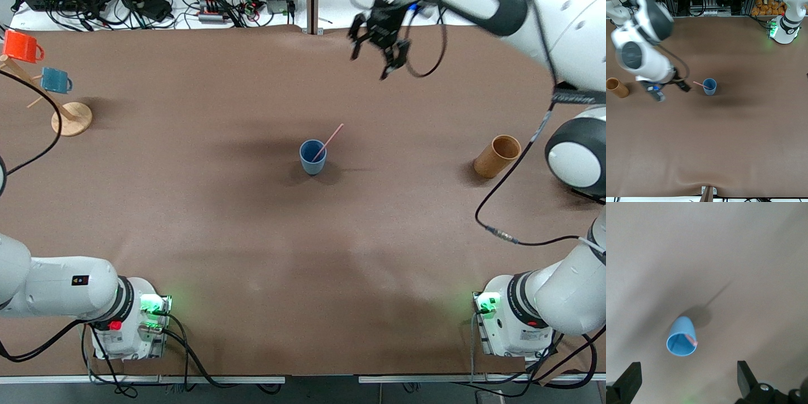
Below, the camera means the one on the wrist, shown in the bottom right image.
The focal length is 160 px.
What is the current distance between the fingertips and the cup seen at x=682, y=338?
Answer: 0.320 meters
